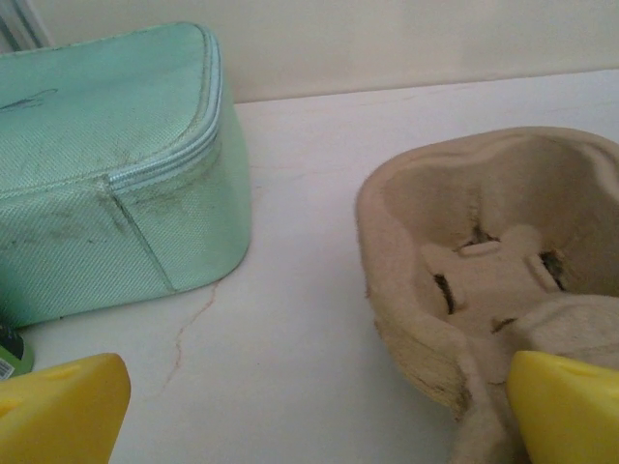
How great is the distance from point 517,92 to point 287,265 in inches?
11.49

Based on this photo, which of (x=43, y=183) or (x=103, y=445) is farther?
(x=43, y=183)

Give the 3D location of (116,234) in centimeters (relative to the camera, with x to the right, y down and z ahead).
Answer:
(-9.6, 0.2, 18.8)

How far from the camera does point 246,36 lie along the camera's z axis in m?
0.404

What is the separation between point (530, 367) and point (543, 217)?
0.103 m

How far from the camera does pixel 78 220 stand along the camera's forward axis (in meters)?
0.179

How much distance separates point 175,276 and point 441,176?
152mm

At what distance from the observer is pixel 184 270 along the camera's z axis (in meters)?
0.216

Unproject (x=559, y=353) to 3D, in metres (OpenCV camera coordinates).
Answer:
(0.065, 0.032, 0.099)

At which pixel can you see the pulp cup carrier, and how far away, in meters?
[484, 280], 0.166 meters

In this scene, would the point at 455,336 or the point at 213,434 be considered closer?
the point at 455,336

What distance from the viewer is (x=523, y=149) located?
0.160 meters

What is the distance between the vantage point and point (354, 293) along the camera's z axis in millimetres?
215

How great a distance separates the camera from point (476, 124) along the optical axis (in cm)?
33.0

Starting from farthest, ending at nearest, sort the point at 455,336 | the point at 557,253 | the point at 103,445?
the point at 557,253 > the point at 455,336 > the point at 103,445

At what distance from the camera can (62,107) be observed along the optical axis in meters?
0.225

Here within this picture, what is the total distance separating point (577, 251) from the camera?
149mm

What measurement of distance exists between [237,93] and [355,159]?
0.210 meters
